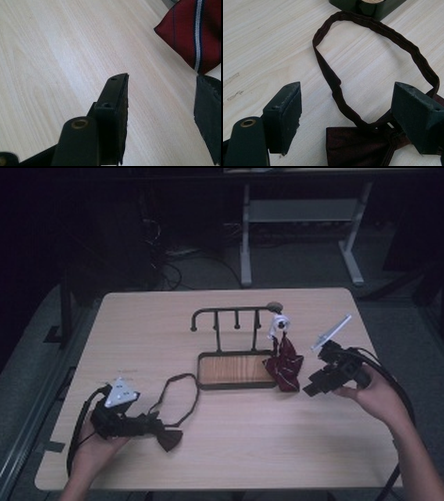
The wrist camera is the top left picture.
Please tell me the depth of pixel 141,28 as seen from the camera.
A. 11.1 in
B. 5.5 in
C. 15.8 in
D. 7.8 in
D. 7.8 in
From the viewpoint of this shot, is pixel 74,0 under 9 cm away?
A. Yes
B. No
B. No
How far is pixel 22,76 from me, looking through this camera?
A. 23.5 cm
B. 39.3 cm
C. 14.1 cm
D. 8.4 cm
A. 23.5 cm
